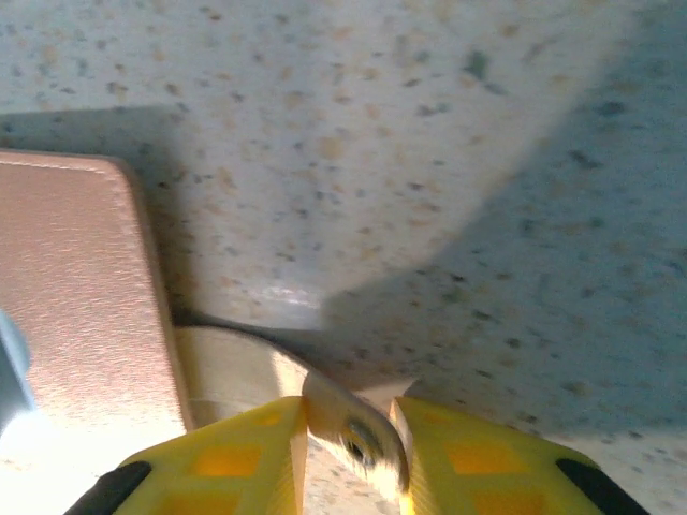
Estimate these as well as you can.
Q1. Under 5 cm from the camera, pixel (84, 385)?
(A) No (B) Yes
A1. A

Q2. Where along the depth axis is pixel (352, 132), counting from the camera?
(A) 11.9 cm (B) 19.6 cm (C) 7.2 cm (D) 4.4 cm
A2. C

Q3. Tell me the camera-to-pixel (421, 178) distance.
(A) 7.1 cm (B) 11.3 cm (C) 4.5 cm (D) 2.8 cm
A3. A

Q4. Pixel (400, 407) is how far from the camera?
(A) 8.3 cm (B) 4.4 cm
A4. A

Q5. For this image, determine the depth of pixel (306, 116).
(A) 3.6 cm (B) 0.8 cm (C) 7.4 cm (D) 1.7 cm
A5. C

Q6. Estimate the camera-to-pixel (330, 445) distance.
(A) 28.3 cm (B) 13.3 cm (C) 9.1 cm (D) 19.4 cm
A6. C

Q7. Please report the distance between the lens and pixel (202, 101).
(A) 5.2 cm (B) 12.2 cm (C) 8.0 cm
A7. C

